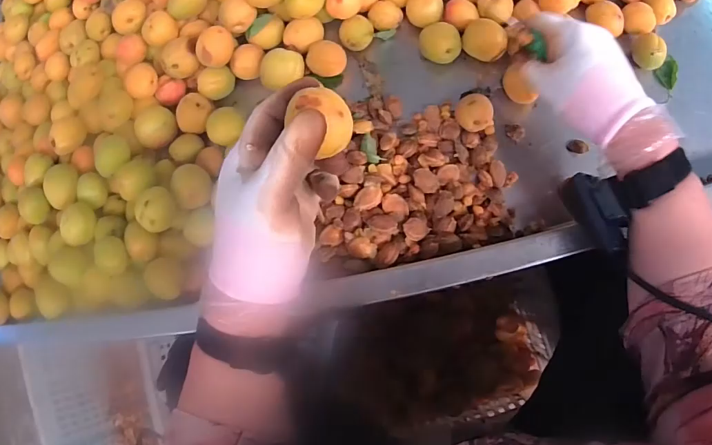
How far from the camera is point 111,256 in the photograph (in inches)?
14.61

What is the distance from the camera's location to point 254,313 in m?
0.260

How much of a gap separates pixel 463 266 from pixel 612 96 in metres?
0.182

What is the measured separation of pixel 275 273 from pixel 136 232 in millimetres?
209

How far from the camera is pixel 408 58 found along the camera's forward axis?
449 millimetres

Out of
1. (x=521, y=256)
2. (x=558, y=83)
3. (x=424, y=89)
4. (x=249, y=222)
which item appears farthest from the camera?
(x=424, y=89)

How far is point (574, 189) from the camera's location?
0.998 feet

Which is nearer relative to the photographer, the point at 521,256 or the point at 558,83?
the point at 558,83

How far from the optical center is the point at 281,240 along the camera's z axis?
0.832 ft

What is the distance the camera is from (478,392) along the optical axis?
1.927 ft

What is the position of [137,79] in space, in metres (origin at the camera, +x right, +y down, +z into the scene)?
(-0.239, -0.145, 0.394)

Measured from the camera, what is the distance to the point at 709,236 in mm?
229

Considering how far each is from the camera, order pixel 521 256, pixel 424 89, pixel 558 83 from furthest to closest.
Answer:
pixel 424 89, pixel 521 256, pixel 558 83

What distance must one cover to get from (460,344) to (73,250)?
0.534 meters

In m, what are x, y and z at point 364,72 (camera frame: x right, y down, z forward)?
(0.007, -0.159, 0.433)

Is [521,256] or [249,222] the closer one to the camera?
[249,222]

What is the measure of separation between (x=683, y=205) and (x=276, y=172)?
0.277 meters

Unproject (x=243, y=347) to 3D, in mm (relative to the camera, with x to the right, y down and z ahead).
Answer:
(-76, 82, 267)

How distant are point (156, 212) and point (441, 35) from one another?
12.78 inches

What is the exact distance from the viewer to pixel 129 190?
37.7 centimetres

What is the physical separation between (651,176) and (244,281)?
27.9 cm

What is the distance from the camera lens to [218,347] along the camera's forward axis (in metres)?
0.267
